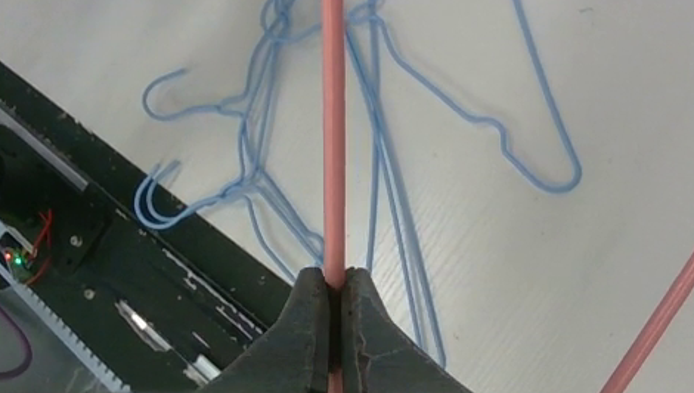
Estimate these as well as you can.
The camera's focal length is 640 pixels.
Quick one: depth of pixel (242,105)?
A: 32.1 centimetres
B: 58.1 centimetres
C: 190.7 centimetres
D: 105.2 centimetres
B
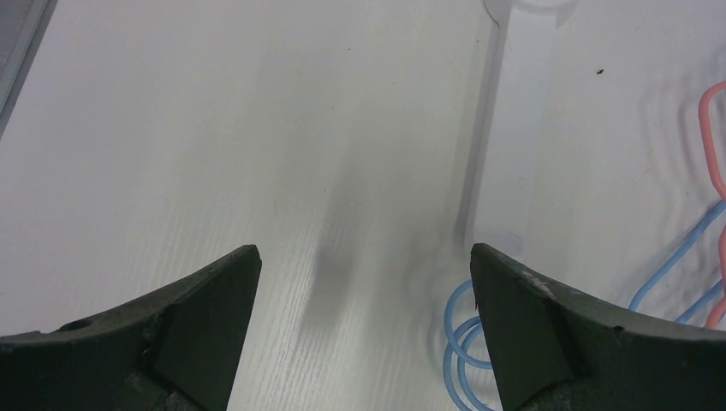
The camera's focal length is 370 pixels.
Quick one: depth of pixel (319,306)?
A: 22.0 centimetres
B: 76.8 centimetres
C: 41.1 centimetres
A
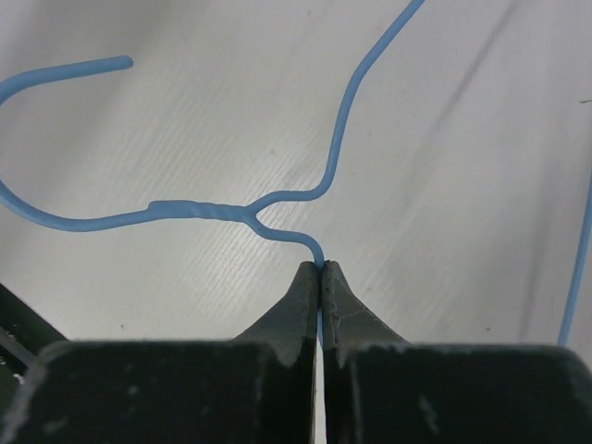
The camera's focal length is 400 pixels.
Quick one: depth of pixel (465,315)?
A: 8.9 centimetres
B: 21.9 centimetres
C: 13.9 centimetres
B
